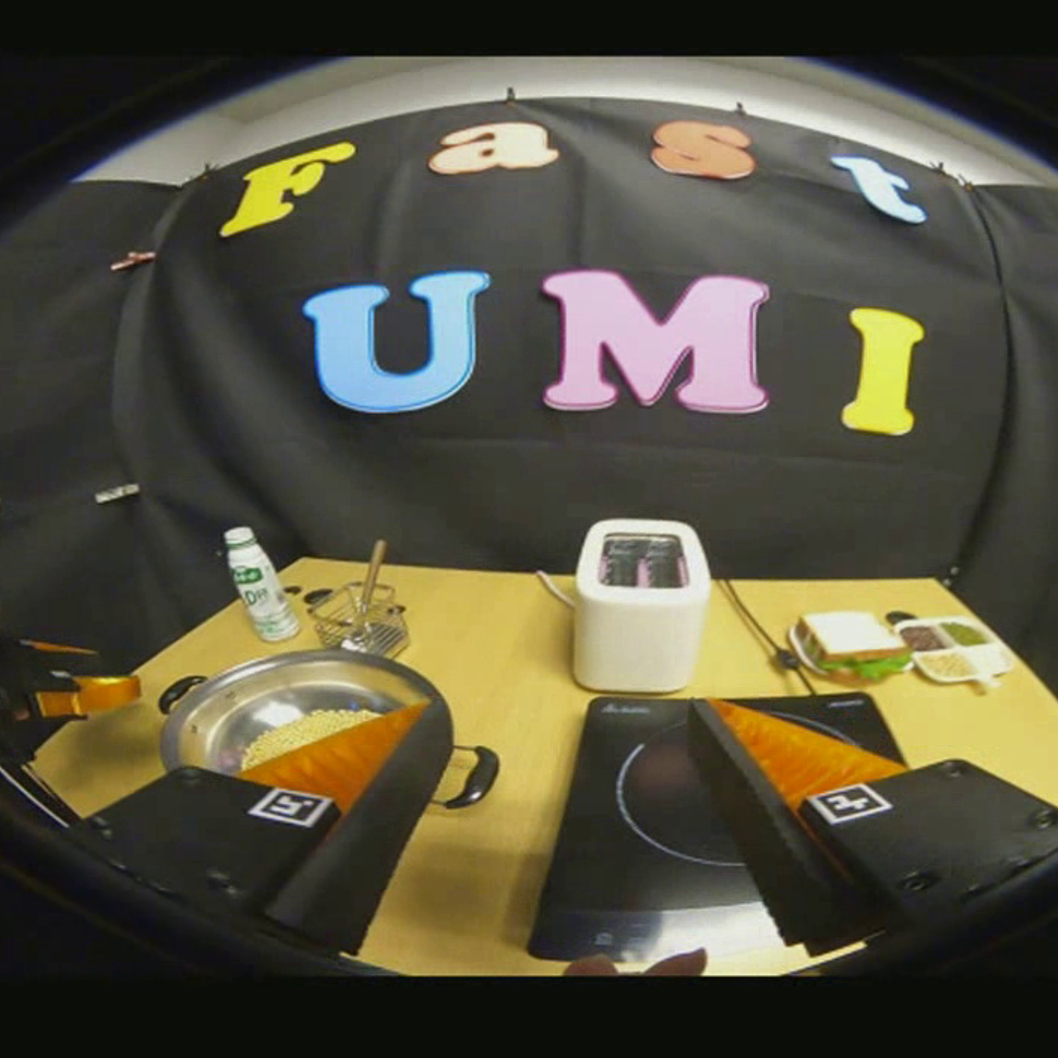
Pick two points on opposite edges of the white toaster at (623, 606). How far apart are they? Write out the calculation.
True span ≈ 11.7 cm
Endpoints: (573, 606), (708, 606)
Span in the image = 708 - 573 = 135 px
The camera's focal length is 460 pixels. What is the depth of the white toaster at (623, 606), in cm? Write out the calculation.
Distance from the camera = focal length × true span / span in the image = 460 × 11.7 / 135 = 39.9 cm
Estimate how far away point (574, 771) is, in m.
0.31
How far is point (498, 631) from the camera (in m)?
0.58
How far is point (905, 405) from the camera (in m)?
0.57
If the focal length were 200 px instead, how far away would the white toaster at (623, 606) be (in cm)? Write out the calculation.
Distance from the camera = focal length × true span / span in the image = 200 × 11.7 / 135 = 17.3 cm
